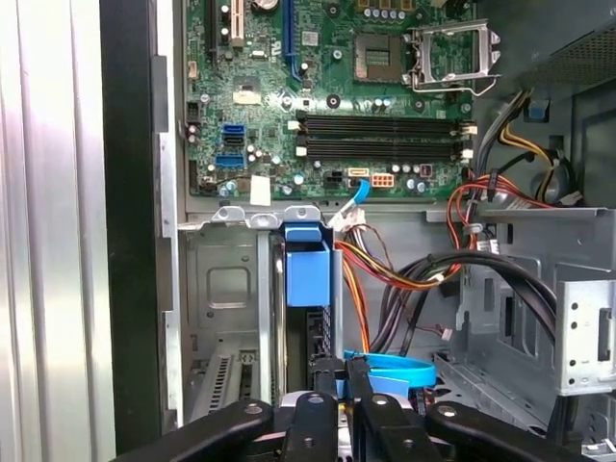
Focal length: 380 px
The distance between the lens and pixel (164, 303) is 17 centimetres.
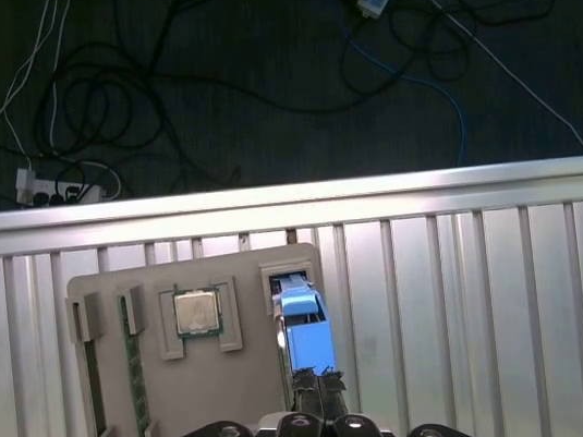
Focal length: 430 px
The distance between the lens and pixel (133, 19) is 117 centimetres.
